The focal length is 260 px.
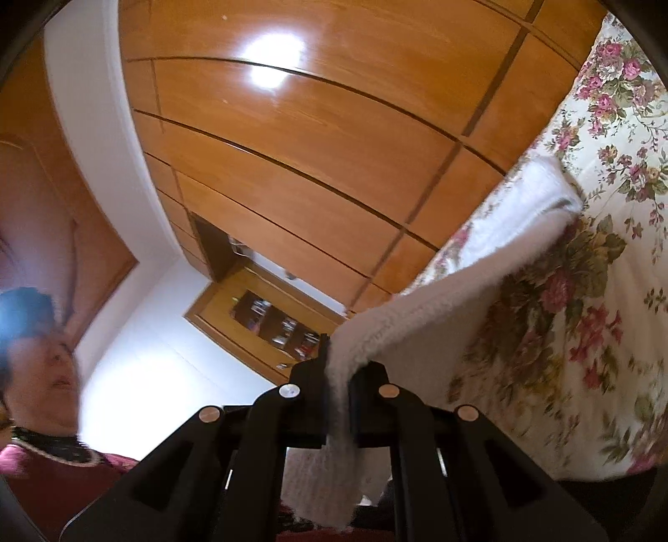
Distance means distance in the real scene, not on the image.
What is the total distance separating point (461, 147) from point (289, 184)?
65.1cm

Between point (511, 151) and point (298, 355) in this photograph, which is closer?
point (511, 151)

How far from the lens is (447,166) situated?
1.948 ft

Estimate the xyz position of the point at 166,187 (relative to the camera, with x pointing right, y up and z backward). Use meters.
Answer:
(-1.229, 0.675, -1.504)

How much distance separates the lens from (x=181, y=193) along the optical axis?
1454 millimetres

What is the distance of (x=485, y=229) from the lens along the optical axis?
0.454 metres

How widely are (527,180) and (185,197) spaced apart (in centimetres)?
180.2

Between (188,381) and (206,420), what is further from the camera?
(188,381)

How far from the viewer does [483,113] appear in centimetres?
42.6

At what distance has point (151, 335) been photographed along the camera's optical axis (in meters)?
2.240

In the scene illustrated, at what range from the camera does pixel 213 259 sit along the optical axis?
2.293 meters

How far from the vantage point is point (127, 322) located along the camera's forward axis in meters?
2.205

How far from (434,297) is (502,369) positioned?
6.63 inches

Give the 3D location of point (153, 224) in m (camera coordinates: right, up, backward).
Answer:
(-1.821, 0.547, -2.069)

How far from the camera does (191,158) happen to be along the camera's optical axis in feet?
3.620

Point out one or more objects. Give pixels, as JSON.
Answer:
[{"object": "bedspread", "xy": [604, 292]}]

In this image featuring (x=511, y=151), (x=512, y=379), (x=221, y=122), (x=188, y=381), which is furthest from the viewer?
(x=188, y=381)

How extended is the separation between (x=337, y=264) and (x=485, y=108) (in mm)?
916
